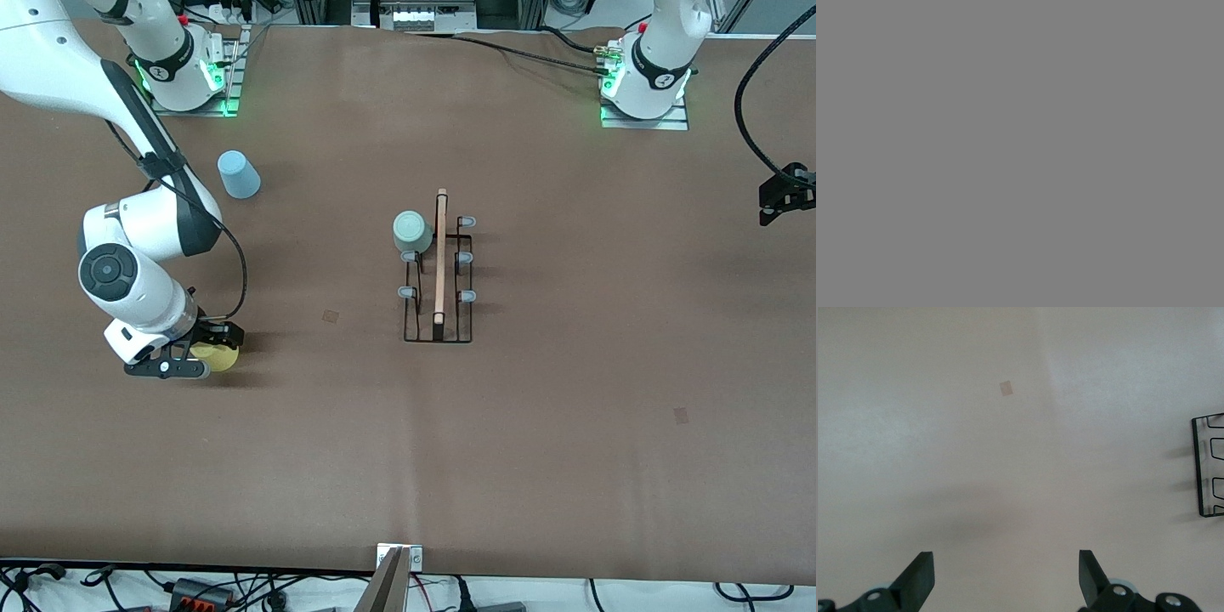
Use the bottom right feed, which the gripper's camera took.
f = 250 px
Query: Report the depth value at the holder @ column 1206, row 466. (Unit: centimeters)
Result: The depth is 54 centimeters.
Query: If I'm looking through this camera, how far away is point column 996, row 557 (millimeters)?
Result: That's 587 millimeters.
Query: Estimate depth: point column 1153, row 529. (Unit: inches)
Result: I'd estimate 22 inches.
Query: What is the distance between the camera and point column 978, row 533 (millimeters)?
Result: 582 millimeters, roughly.
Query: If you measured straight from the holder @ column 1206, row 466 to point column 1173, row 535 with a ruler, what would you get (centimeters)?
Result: Approximately 17 centimeters.
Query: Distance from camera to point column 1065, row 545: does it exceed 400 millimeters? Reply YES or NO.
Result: YES
